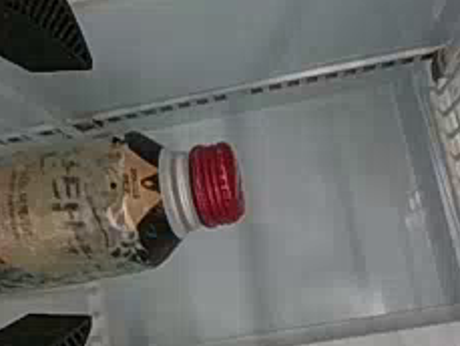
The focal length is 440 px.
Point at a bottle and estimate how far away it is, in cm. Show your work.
Position in the image: (65, 216)
Edges: (76, 147), (98, 275)
Size in pixels = √((98 − 76)² + (275 − 147)²) = 130 px
Physical size ≈ 5.6 cm
Distance from the camera = focal length × physical size / size in pixels = 440 × 5.6 / 130 = 19.0 cm
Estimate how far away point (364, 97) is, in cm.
35.1
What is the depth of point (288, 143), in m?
0.354
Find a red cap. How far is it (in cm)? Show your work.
Position in the image: (213, 167)
Edges: (209, 146), (222, 223)
Size in pixels = √((222 − 209)² + (223 − 146)²) = 78 px
Physical size ≈ 3.4 cm
Distance from the camera = focal length × physical size / size in pixels = 440 × 3.4 / 78 = 19.2 cm
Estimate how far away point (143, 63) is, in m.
0.272
